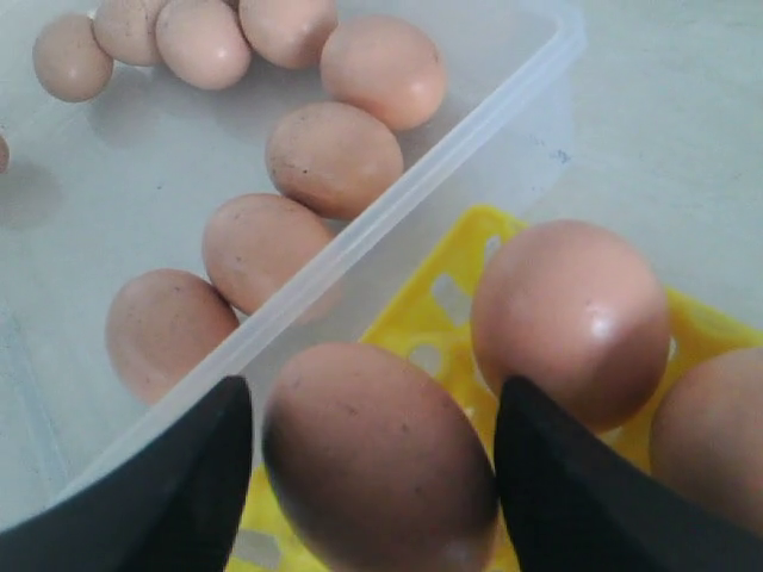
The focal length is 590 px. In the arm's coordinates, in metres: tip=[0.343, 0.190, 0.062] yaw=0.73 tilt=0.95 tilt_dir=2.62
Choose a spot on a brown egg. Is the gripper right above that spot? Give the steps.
Brown egg: pixel (376, 459)
Going straight down, the gripper lands at: (377, 417)
Error right in the picture ≈ 0.008 m
Error up in the picture ≈ -0.012 m
Picture right, in the arm's axes = (cos(yaw), sin(yaw)) = (cos(0.73), sin(0.73)) = (0.745, 0.667)
Picture up, in the arm's axes = (-sin(yaw), cos(yaw)) = (-0.667, 0.745)
Move = error right × picture right + error up × picture up = 0.008 × (0.745, 0.667) + (-0.012) × (-0.667, 0.745) = (0.014, -0.004) m
Goal = tip + move = (0.343, 0.190) + (0.014, -0.004) = (0.357, 0.186) m
Distance to move = √(0.014² + (-0.004)²) = 0.015 m
Lined up (within 0.02 m)? 0.015 < 0.02, so yes
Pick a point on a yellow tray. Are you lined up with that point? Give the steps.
Yellow tray: pixel (441, 298)
Going straight down, the gripper lands at: (377, 417)
Error right in the picture ≈ 0.004 m
Error up in the picture ≈ 0.045 m
Picture right, in the arm's axes = (cos(yaw), sin(yaw)) = (cos(0.73), sin(0.73)) = (0.745, 0.667)
Picture up, in the arm's axes = (-sin(yaw), cos(yaw)) = (-0.667, 0.745)
Move = error right × picture right + error up × picture up = 0.004 × (0.745, 0.667) + 0.045 × (-0.667, 0.745) = (-0.027, 0.036) m
Goal = tip + move = (0.343, 0.190) + (-0.027, 0.036) = (0.316, 0.226) m
Distance to move = √((-0.027)² + 0.036²) = 0.045 m
Lined up (within 0.02 m)? 0.045 ≥ 0.02, so no
